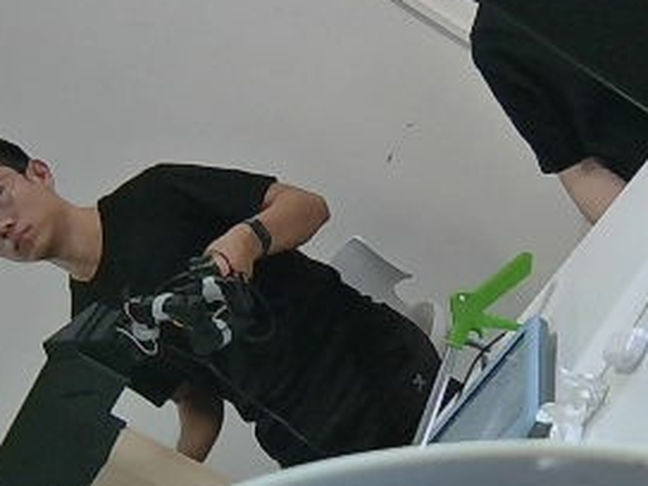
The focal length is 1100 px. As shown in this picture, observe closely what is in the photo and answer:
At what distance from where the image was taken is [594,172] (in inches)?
67.62

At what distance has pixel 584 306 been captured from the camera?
1.325m

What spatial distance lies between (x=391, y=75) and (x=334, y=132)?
0.200 metres

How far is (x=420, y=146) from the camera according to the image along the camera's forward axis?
2.721 m

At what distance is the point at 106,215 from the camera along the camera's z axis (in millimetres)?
2012

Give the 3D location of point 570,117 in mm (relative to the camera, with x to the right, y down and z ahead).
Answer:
(381, -193, 1696)

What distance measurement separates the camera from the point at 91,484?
1695mm

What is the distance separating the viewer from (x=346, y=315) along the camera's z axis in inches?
80.32

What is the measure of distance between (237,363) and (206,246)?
8.69 inches

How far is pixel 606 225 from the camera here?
1.408 metres

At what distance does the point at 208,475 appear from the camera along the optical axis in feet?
5.736

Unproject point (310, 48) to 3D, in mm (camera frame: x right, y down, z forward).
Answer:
(-29, -461, 2663)

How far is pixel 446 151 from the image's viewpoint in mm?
2720

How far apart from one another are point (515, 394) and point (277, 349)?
2.511 feet

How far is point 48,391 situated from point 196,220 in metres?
0.478

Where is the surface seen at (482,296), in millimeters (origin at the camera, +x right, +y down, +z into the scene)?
(209, 71, 1442)
